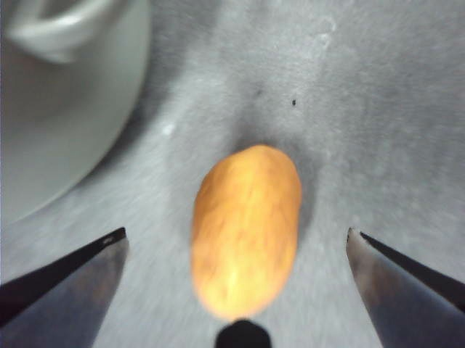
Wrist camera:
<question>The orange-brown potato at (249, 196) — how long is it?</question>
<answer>84 mm</answer>
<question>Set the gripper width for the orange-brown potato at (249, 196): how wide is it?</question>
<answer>53 mm</answer>
